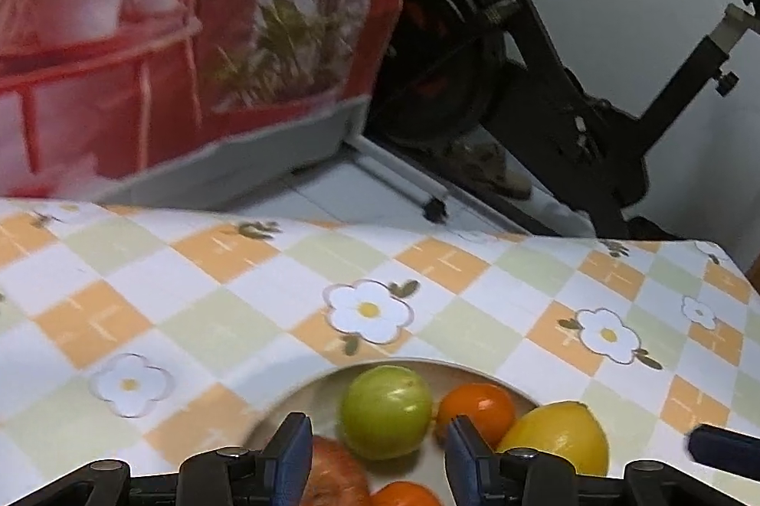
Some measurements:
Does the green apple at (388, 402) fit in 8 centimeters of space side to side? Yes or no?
Yes

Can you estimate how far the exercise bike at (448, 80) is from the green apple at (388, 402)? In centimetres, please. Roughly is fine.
Approximately 112 centimeters

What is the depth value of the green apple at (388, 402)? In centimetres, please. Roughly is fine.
Approximately 26 centimeters

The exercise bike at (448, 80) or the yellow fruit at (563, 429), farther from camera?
The exercise bike

